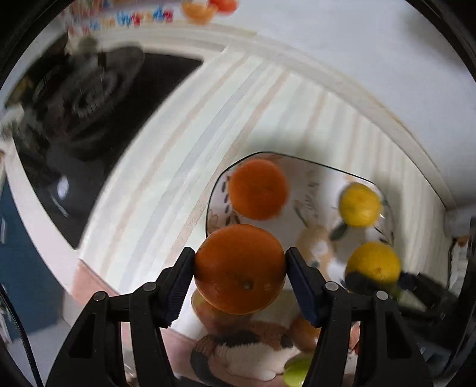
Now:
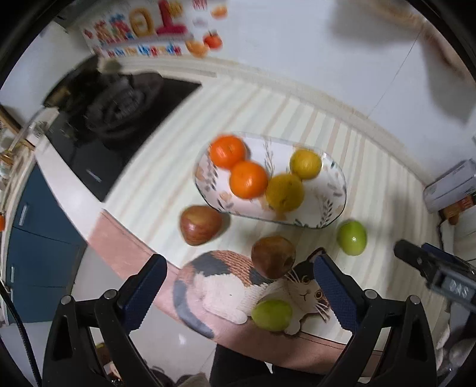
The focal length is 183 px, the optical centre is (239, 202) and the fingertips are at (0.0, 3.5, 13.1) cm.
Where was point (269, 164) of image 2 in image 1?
[312, 200]
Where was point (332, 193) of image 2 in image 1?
[379, 239]
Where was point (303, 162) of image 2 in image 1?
[363, 211]
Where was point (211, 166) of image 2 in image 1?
[230, 212]
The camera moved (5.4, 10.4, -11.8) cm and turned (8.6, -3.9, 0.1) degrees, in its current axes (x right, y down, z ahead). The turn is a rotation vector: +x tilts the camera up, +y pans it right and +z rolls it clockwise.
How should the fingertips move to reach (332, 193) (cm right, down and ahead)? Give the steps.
Same point in image 1: (379, 239)
Lens distortion: too large to triangulate
Depth by eye ≈ 30.8 cm
Right of the camera ≈ 17.4 cm
Down from the camera ≈ -1.7 cm
From the fingertips = (right, down, depth) − fingertips = (17.4, -1.7, 30.8) − (0.0, 3.5, 13.1) = (17.4, -5.2, 17.7) cm
Would the fingertips close on that exact spot? no
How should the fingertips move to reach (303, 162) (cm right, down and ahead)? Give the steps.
Same point in image 1: (363, 211)
Lens distortion: too large to triangulate
Depth by eye ≈ 28.3 cm
Right of the camera ≈ 10.5 cm
Down from the camera ≈ -6.6 cm
From the fingertips = (right, down, depth) − fingertips = (10.5, -6.6, 28.3) − (0.0, 3.5, 13.1) = (10.5, -10.1, 15.2) cm
Would the fingertips close on that exact spot? no
